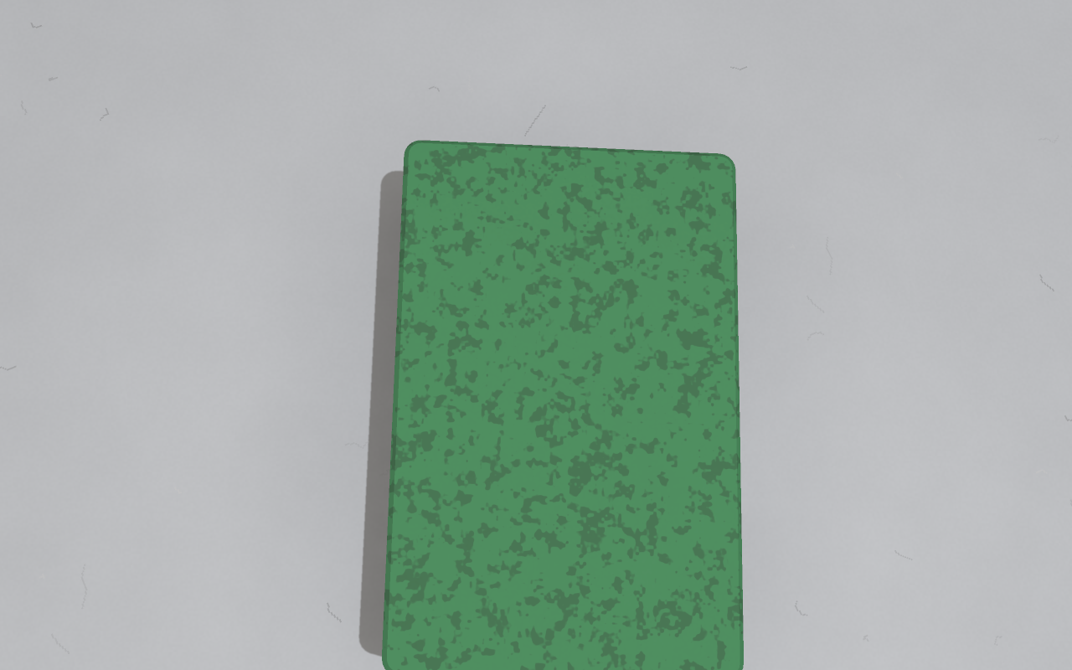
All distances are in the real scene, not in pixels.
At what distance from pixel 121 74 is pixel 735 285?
0.150m

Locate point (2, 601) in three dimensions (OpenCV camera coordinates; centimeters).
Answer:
(-11.3, 5.6, 23.9)

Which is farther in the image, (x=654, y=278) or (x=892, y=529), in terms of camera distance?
(x=892, y=529)

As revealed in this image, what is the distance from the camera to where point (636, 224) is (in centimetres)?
23.3

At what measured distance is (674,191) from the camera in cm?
23.5

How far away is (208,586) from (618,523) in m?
0.091

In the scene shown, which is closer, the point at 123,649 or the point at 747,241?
the point at 123,649

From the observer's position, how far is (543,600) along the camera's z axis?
0.713 feet

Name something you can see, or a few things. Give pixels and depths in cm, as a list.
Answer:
- sponge (565,412): 22.5 cm

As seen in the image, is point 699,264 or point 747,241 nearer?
point 699,264

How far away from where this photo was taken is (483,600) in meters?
0.216

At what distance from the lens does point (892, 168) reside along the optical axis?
0.896 feet

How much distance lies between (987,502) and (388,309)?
5.69 inches

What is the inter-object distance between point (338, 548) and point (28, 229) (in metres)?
0.101

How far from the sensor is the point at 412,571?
0.710 ft

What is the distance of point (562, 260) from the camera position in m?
0.231

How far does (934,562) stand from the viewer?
0.255 meters

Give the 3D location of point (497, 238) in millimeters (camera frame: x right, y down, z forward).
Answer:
(-8, -20, 231)
